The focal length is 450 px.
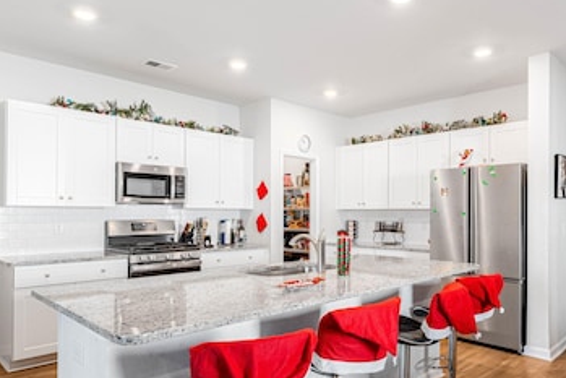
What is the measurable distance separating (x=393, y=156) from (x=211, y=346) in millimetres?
4637

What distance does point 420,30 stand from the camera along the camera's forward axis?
3459mm

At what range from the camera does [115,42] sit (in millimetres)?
3933

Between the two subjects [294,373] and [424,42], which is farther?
[424,42]

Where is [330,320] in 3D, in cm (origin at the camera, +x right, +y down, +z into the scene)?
(21, 58, 195)

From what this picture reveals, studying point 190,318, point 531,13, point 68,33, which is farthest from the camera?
point 68,33

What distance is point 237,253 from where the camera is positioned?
198 inches

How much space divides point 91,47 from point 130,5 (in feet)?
3.31

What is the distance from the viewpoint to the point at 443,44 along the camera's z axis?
374cm

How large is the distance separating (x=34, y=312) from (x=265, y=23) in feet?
9.62

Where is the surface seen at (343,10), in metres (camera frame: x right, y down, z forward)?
(0.43, -1.22, 3.19)

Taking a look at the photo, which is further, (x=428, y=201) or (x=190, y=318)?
(x=428, y=201)

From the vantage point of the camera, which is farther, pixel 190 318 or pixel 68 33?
pixel 68 33

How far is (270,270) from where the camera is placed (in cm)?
286

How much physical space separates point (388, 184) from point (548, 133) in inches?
83.0

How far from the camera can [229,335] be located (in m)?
2.07

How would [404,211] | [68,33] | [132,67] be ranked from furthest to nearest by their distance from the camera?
[404,211] → [132,67] → [68,33]

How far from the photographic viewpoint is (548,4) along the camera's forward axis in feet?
9.89

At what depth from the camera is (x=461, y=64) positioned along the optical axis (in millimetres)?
4212

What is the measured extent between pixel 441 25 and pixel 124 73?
3.12m

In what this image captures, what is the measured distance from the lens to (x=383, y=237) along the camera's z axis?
6.01 metres

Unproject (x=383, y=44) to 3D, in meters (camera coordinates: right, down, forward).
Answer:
(0.85, -1.18, 3.79)

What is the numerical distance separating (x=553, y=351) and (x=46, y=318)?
4.41 meters
